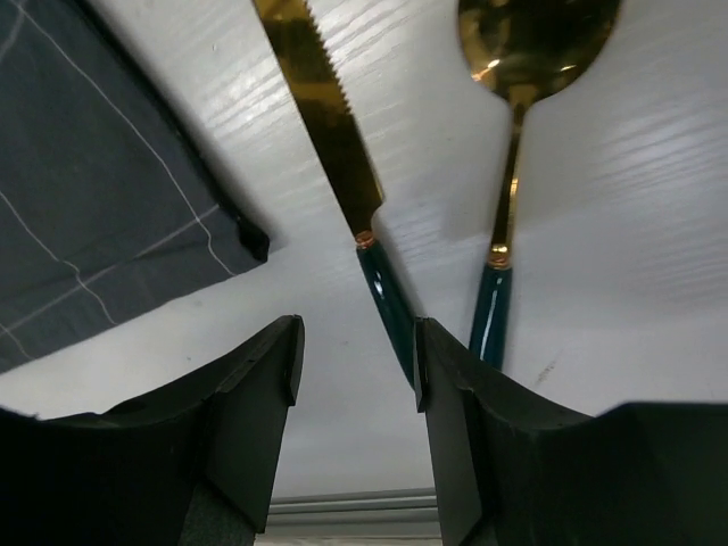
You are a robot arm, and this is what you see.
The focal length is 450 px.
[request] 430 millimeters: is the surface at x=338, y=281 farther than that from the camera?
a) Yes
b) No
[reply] b) No
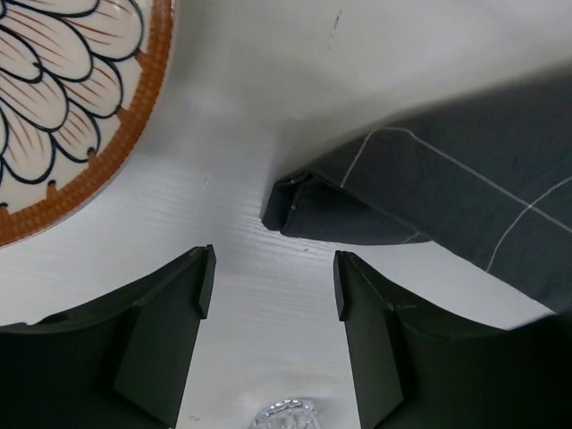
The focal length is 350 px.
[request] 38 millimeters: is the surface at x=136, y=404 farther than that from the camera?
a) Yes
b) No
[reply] a) Yes
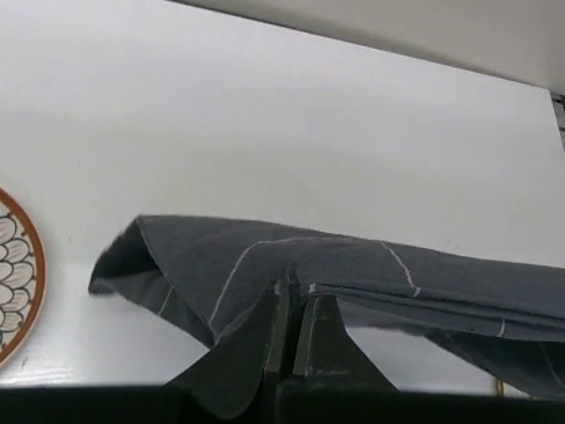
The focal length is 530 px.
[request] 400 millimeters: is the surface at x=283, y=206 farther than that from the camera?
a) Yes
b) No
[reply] a) Yes
